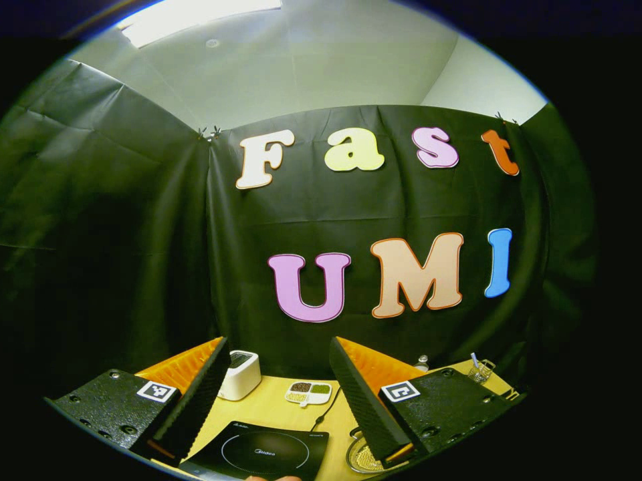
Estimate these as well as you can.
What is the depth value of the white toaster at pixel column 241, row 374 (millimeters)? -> 537 millimeters
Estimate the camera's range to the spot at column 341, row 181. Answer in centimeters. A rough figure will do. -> 81 centimeters
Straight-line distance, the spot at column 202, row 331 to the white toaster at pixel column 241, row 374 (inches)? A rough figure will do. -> 12 inches
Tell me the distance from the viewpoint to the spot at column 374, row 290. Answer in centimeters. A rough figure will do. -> 73 centimeters
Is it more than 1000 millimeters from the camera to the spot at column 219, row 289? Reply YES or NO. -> NO
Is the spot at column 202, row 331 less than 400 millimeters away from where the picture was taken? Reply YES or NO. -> NO
